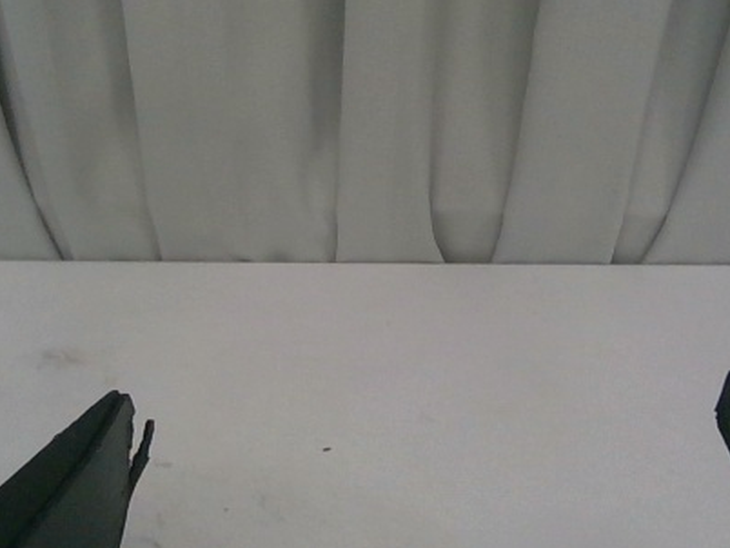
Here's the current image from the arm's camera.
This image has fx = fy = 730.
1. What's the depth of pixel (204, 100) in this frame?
0.496 meters or so.
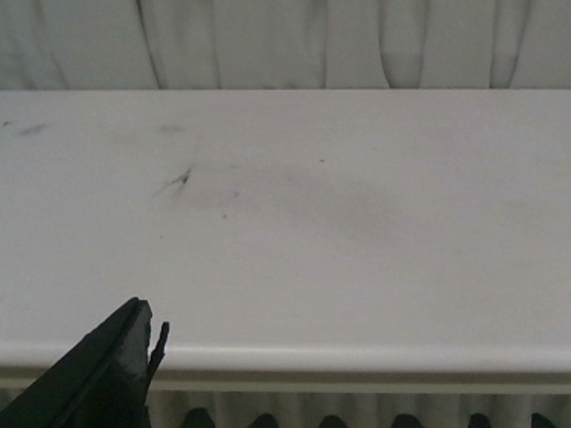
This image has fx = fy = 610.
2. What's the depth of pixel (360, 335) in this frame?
0.457 meters or so.
